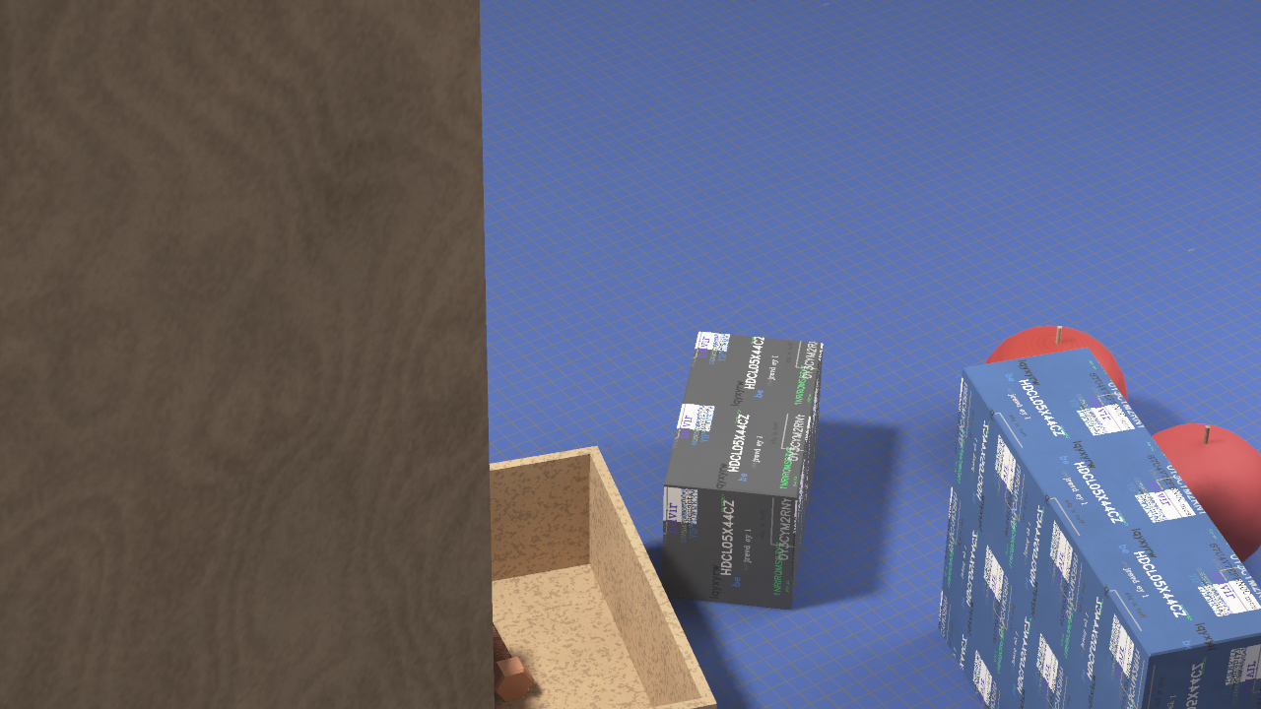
From the camera, how far is the box seen at (742, 471)? Don't use digits.
one hundred forty-eight centimetres
Give me the difference in range between point (942, 564) and point (424, 401), the first being farther. Don't use digits.
seventy-three centimetres
Relative to the camera, is point (507, 695) nearer than point (1192, 655)? (Y/N)
N
Who's farther from the camera here, point (1233, 657) or point (1244, 354)?
point (1244, 354)
what depth is point (798, 506) at
Don't use digits.
one hundred forty-eight centimetres
Please compute the straight-line distance between point (1233, 657) and the box seen at (742, 471). Don't use digits.
thirty-one centimetres
Can you measure point (424, 401) to point (798, 506)? Don't use digits.
sixty-nine centimetres
